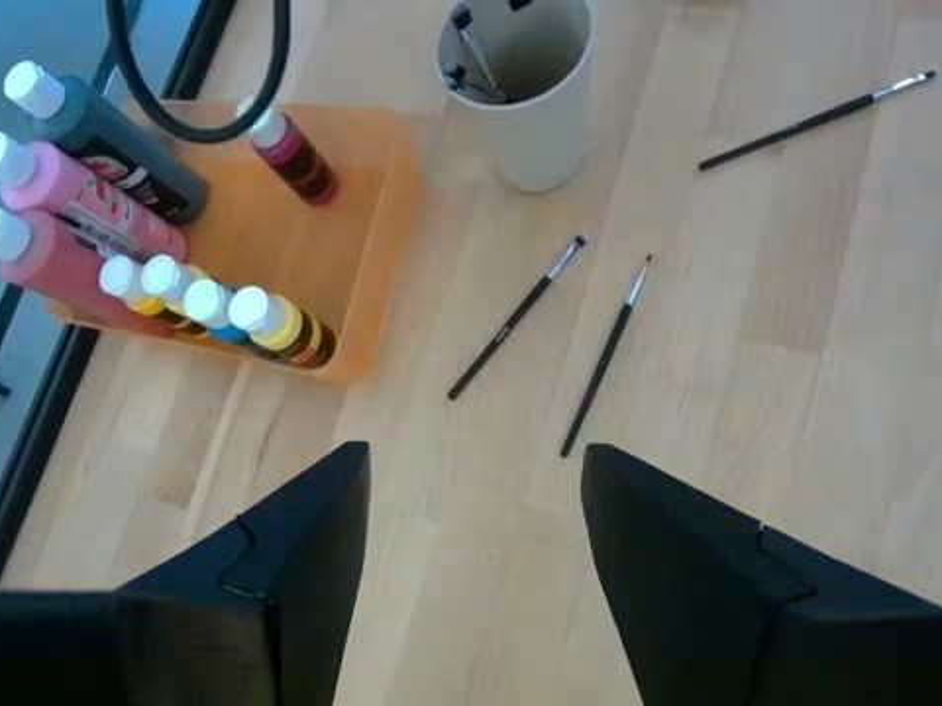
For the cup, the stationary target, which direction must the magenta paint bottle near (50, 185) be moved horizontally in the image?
right

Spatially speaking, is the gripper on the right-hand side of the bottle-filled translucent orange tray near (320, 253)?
yes

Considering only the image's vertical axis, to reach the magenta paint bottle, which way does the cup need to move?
down

